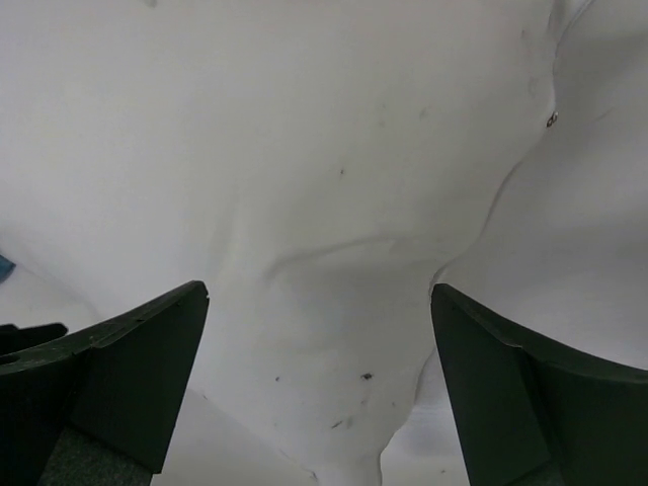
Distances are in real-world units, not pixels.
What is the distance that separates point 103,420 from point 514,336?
94 millimetres

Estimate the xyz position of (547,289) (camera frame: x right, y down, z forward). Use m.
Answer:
(0.165, 0.040, 0.304)

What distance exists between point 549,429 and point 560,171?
27.6 centimetres

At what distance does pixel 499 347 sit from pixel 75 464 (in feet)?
0.30

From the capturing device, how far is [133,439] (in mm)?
97

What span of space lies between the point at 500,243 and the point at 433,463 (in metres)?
0.20

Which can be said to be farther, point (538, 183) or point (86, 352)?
point (538, 183)

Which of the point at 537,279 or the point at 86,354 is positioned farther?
the point at 537,279

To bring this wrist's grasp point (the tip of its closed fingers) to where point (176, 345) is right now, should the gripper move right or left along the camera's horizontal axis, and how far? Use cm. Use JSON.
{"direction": "left", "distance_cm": 4.2}

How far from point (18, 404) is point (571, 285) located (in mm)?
328

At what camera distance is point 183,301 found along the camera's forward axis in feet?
0.42

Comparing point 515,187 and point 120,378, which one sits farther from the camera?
point 515,187

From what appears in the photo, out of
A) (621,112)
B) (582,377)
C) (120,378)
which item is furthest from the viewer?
(621,112)

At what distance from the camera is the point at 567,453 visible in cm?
6.5

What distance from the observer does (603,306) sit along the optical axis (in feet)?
0.95

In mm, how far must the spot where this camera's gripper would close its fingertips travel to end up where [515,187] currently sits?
225

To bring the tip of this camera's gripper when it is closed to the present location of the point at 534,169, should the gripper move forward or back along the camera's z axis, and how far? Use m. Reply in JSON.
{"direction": "forward", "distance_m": 0.154}

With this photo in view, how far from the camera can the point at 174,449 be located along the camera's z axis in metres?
0.46

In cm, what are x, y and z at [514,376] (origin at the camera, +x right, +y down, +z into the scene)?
(3.8, 2.9, 8.2)

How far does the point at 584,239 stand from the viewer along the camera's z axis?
292mm

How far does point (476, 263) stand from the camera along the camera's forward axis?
321mm

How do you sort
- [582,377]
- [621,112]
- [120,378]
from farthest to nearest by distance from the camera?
[621,112], [120,378], [582,377]

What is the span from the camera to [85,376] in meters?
0.08

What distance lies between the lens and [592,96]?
0.29 meters

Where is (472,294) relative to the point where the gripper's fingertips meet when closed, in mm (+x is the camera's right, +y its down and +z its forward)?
(120, 27, 175)

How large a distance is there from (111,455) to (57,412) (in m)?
0.02

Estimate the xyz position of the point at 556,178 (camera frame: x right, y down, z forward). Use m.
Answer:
(0.169, -0.044, 0.297)
